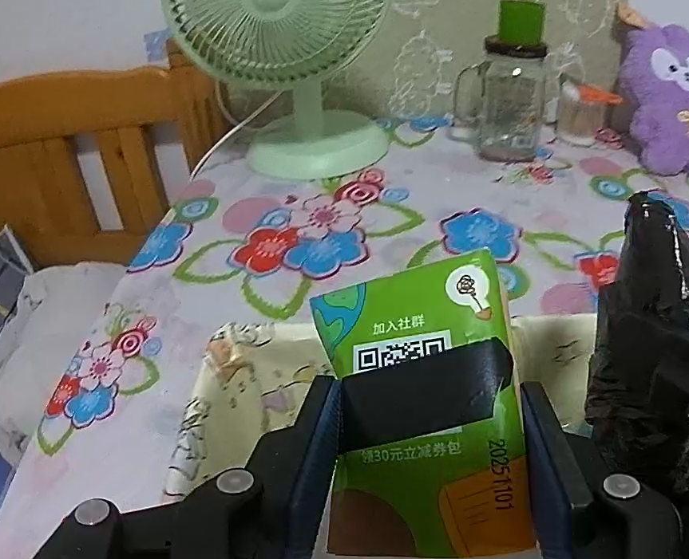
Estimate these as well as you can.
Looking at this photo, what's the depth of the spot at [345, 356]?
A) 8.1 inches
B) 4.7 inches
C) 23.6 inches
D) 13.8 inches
B) 4.7 inches
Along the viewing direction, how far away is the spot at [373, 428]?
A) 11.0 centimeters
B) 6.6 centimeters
A) 11.0 centimeters
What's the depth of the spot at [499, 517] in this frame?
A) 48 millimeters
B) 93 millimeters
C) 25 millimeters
B) 93 millimeters
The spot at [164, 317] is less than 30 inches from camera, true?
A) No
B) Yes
B) Yes
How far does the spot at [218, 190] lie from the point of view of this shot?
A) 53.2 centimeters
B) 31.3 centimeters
A) 53.2 centimeters
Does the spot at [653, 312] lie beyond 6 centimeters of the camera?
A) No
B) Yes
B) Yes
